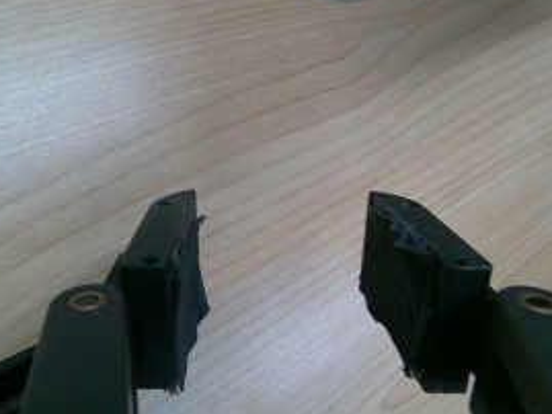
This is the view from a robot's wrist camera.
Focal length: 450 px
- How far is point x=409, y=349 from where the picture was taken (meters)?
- 0.082 m
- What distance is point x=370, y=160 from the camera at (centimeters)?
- 17.3 cm
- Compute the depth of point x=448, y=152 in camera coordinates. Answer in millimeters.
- 195 mm
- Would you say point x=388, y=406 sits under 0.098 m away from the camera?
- No
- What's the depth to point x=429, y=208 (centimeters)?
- 18.8 cm
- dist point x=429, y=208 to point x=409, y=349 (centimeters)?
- 11.5 cm
